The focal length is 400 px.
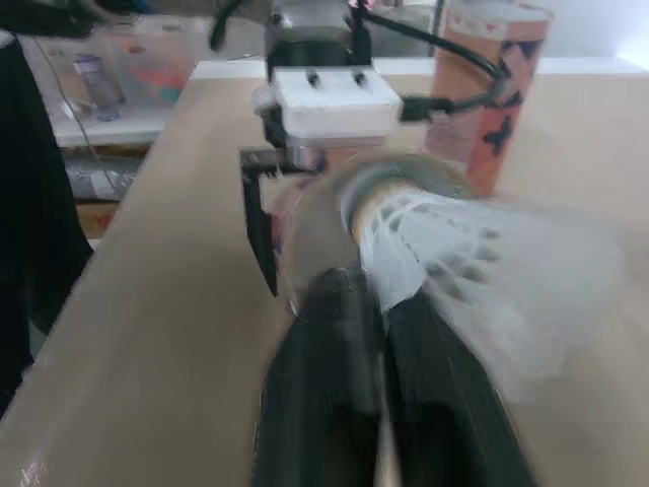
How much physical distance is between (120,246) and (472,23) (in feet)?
0.911

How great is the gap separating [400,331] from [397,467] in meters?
0.023

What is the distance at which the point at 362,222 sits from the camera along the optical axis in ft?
0.368

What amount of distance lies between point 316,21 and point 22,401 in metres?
0.242

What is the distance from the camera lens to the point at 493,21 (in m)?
0.239

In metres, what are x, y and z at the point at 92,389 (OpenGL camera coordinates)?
(-0.116, -0.072, -0.197)

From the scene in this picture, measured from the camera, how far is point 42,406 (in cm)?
19.0

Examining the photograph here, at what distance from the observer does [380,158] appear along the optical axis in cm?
13.1

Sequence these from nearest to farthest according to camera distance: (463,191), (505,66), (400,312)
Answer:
(400,312) < (463,191) < (505,66)

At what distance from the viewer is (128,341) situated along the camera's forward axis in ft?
0.720

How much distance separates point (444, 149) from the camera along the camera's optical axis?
29.6 centimetres

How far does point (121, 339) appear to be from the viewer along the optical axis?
22.1 cm

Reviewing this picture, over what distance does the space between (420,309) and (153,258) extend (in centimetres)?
24.5

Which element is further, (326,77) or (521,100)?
(521,100)

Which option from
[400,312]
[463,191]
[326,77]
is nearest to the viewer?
[400,312]

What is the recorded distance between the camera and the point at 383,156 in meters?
0.132

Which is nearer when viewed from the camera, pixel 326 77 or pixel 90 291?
pixel 326 77

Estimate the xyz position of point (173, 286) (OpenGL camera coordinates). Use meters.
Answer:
(-0.096, -0.027, -0.253)

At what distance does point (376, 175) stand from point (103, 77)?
132.7 cm

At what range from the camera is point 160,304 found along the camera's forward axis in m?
0.240

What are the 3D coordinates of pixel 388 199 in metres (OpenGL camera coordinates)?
(0.018, 0.012, -0.113)
